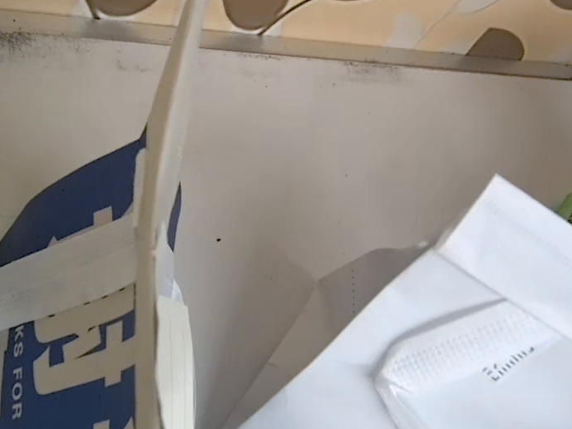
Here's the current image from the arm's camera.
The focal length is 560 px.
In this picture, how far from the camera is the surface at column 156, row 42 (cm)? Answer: 47.1 cm
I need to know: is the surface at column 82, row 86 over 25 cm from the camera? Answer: Yes
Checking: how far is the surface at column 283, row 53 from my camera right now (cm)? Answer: 53.8 cm
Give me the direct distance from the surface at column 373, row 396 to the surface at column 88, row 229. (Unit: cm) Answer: 17.4 cm
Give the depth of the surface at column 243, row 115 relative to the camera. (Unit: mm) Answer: 479 mm
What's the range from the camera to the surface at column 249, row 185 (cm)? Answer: 45.3 cm
